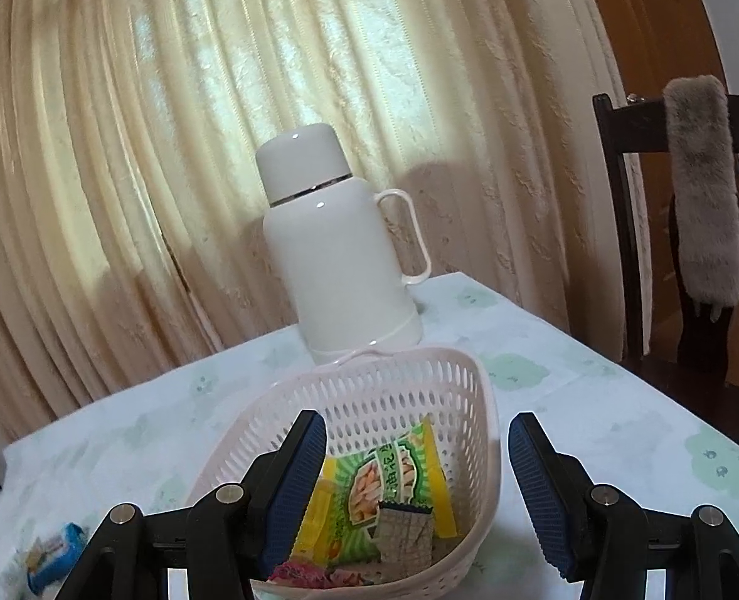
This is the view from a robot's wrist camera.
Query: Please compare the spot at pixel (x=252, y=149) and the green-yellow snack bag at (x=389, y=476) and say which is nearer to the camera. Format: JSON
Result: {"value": "green-yellow snack bag at (x=389, y=476)"}
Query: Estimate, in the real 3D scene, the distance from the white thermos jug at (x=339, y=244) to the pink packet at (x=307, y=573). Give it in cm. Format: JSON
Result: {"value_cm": 27}
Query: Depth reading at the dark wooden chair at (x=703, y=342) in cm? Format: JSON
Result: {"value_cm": 51}
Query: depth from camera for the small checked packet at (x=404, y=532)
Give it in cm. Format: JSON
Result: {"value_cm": 16}
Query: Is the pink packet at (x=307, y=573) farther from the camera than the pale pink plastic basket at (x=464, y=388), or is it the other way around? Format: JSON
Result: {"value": "pale pink plastic basket"}
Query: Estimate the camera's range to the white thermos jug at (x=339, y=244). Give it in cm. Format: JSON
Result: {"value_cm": 35}
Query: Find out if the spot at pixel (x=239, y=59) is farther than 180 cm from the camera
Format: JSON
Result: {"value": false}
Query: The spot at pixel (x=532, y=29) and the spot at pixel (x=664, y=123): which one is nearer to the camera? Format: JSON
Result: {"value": "spot at pixel (x=664, y=123)"}
